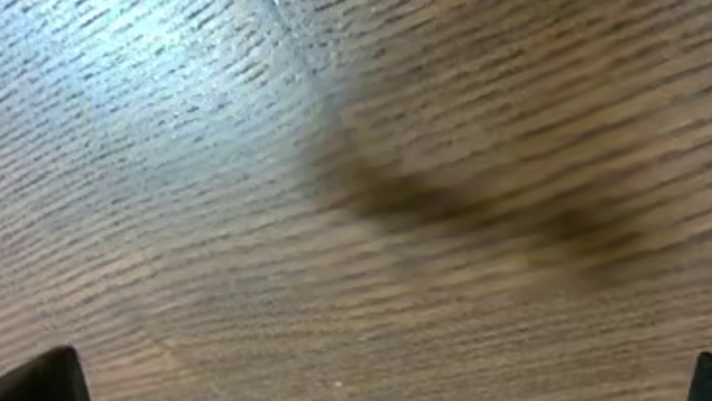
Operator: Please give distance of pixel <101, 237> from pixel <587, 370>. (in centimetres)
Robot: Roughly 10.9 centimeters in a straight line.
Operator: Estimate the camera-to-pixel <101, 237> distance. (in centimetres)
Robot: Roughly 14.8 centimeters.
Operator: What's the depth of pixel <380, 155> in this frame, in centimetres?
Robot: Maybe 11.3 centimeters.
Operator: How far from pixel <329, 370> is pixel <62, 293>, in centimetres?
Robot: Best guess: 7.1 centimeters.
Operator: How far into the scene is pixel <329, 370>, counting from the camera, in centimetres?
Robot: Pixel <329, 370> sits about 14.8 centimeters away.
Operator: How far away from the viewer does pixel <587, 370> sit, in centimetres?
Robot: Somewhere near 12.4 centimeters.
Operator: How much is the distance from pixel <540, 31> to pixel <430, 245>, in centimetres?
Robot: Around 4.6 centimeters, point to point.
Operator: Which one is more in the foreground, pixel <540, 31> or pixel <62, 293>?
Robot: pixel <540, 31>
